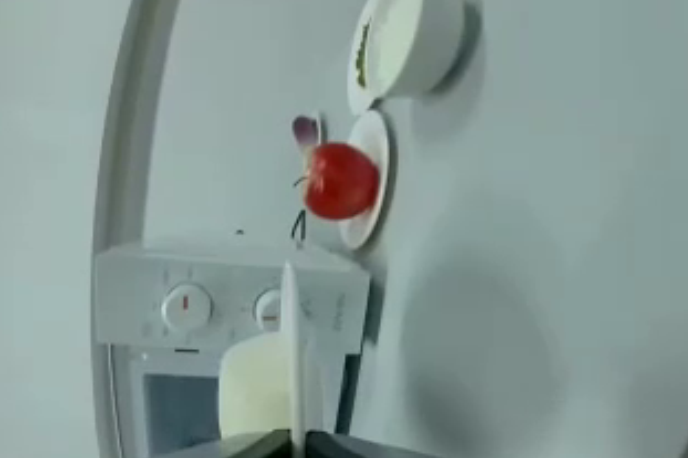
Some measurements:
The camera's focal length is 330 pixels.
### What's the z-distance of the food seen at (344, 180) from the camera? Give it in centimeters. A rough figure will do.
32 centimeters

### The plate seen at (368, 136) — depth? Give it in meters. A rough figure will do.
0.35 meters

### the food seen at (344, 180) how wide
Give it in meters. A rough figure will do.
0.07 meters

